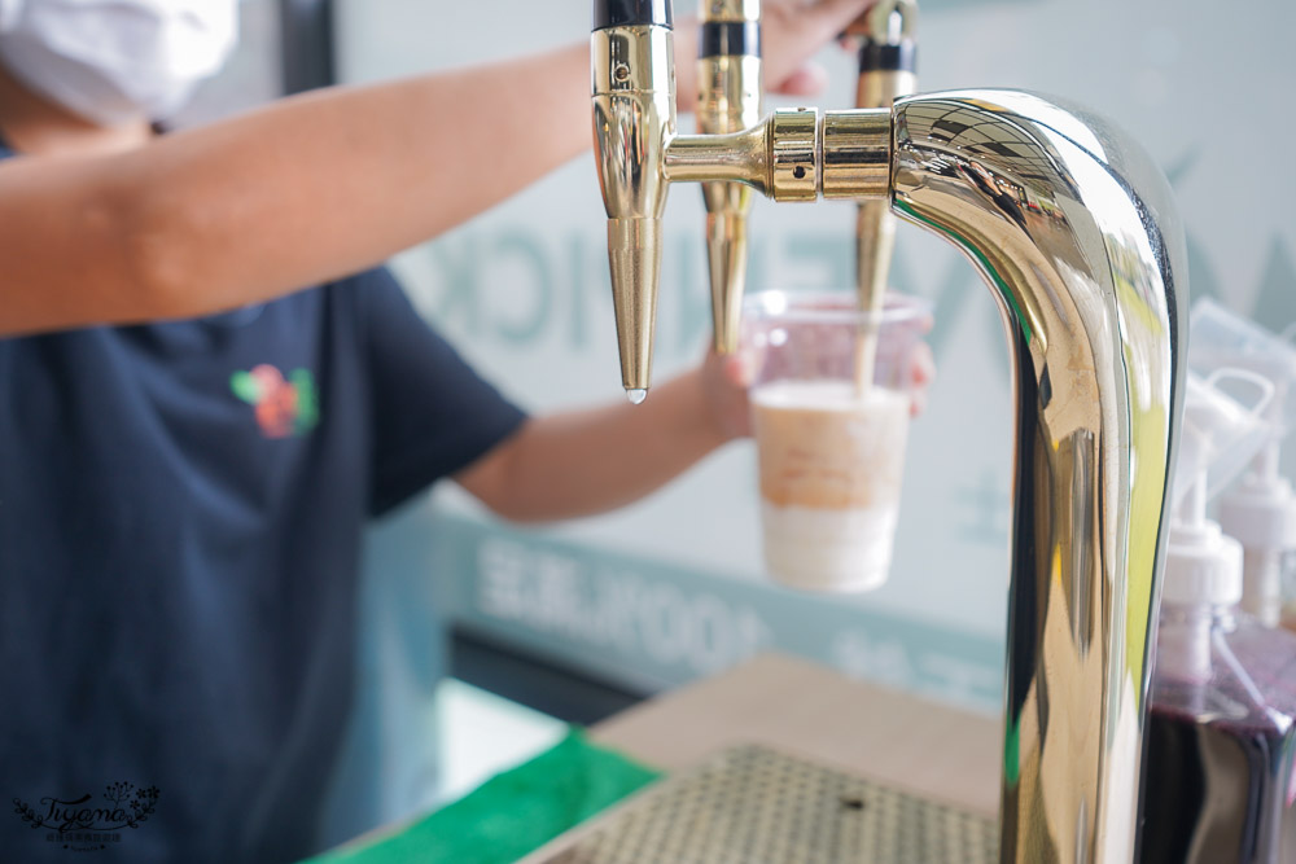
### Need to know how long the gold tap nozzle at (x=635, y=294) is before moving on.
6.0 cm

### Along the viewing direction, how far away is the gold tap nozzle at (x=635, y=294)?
47.3 cm

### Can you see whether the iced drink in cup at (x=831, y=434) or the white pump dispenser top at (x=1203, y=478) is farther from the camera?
The iced drink in cup

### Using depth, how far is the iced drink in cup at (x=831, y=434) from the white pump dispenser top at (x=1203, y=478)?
17.2 cm

